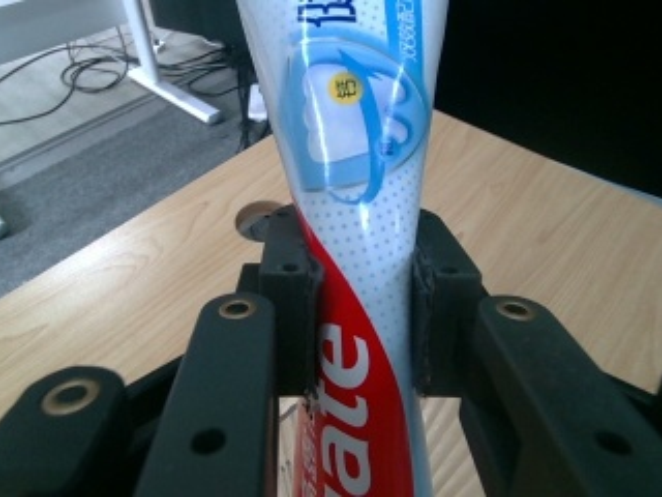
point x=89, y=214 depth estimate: 120.2 centimeters
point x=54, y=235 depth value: 114.6 centimeters
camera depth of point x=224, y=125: 149.5 centimeters
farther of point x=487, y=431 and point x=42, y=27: Point x=42, y=27
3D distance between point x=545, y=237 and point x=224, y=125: 130.6 centimeters
